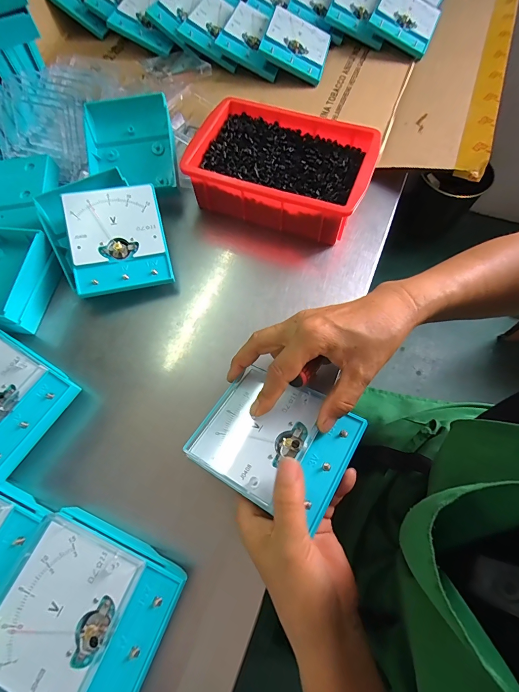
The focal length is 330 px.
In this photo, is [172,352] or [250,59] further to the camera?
[250,59]

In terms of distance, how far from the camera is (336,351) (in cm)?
24.5

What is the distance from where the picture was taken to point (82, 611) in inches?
8.90

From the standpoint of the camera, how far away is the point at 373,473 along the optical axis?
386mm

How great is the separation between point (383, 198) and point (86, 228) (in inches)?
14.00

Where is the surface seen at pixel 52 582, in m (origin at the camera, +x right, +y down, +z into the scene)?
(-0.148, 0.168, 0.233)

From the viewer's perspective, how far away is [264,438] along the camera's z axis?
26.4 centimetres

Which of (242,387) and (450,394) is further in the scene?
(450,394)

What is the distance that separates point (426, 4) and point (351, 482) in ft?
2.386

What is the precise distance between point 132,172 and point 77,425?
31.1 centimetres

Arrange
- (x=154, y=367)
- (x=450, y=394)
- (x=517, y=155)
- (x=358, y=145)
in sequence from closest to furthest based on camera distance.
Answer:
(x=154, y=367)
(x=358, y=145)
(x=450, y=394)
(x=517, y=155)

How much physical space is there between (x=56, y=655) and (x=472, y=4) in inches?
37.69

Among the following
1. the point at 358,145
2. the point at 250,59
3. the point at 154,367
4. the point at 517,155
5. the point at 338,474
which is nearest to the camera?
the point at 338,474

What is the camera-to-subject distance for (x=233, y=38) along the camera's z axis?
0.476m

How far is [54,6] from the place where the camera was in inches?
20.65

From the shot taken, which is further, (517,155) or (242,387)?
(517,155)

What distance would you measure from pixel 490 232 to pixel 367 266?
1.327 m

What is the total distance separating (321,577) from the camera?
0.204m

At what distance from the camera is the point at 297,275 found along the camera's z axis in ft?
1.228

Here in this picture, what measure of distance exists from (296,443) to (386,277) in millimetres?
1271

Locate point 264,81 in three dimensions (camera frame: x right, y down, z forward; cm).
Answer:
(0.8, -40.1, 49.6)

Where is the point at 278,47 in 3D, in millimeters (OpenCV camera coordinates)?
(26, -425, 466)

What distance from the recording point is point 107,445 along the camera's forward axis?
11.81 inches
